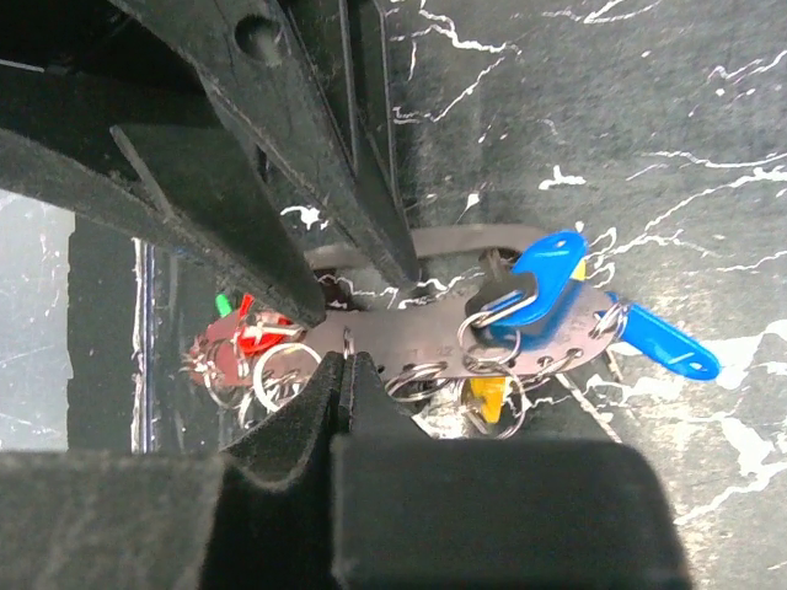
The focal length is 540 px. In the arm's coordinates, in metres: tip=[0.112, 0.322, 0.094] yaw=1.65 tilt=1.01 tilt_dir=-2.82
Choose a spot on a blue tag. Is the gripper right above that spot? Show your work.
Blue tag: pixel (551, 257)
Spot straight below the gripper: (421, 358)
Offset right in the image ≈ 0.054 m
Offset up in the image ≈ 0.033 m
Image right, in the arm's axes = (cos(yaw), sin(yaw)) = (cos(1.65), sin(1.65)) = (-0.079, 0.997)
Image up, in the arm's axes = (-sin(yaw), cos(yaw)) = (-0.997, -0.079)
Move = offset right · image right + offset up · image up = 0.054 · (-0.079, 0.997) + 0.033 · (-0.997, -0.079) = (-0.037, 0.051) m
New position = tip + move = (0.112, 0.322) + (-0.037, 0.051) = (0.075, 0.373) m
Length of the move = √((-0.037)² + 0.051²) = 0.063 m
Lined up (within 0.02 m)? 0.063 ≥ 0.02, so no
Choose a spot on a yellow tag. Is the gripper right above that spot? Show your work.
Yellow tag: pixel (490, 387)
Spot straight below the gripper: (421, 358)
Offset right in the image ≈ 0.034 m
Offset up in the image ≈ -0.009 m
Image right, in the arm's axes = (cos(yaw), sin(yaw)) = (cos(1.65), sin(1.65)) = (-0.079, 0.997)
Image up, in the arm's axes = (-sin(yaw), cos(yaw)) = (-0.997, -0.079)
Move = offset right · image right + offset up · image up = 0.034 · (-0.079, 0.997) + (-0.009) · (-0.997, -0.079) = (0.006, 0.035) m
New position = tip + move = (0.112, 0.322) + (0.006, 0.035) = (0.118, 0.357) m
Length of the move = √(0.006² + 0.035²) = 0.036 m
Lined up (within 0.02 m)? 0.036 ≥ 0.02, so no
